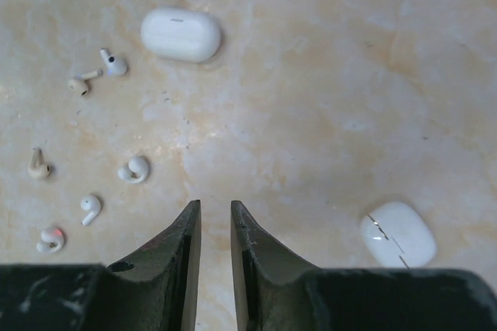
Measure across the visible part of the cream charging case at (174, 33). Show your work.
True size ≈ 6.6 cm
Opposite edges: (141, 28), (220, 40)
Size in the image = √((220 - 141)² + (40 - 28)²) = 80 px
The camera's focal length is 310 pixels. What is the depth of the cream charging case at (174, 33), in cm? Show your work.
Depth = focal length × true size / size in the image = 310 × 6.6 / 80 = 25.6 cm
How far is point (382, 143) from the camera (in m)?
0.248
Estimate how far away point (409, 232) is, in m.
0.230
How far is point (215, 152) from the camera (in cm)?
27.1
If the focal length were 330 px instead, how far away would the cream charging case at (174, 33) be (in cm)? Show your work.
Depth = focal length × true size / size in the image = 330 × 6.6 / 80 = 27.2 cm
